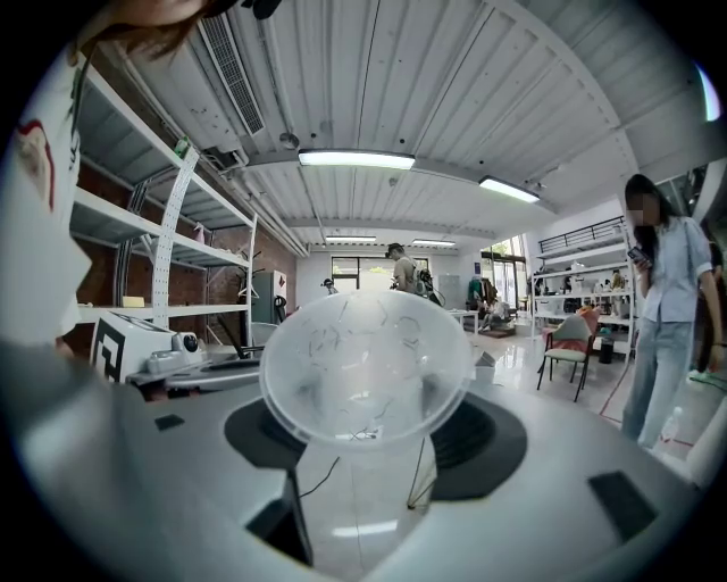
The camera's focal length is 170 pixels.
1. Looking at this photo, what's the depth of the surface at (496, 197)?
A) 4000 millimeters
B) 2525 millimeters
B
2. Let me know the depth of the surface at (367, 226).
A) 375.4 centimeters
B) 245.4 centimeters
A
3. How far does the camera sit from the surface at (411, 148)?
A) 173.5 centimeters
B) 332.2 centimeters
A
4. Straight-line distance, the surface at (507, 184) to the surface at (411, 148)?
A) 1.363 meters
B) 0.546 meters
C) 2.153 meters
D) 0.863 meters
A
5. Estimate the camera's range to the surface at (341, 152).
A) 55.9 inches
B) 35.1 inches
A
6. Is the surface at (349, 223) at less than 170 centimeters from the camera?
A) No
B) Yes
A
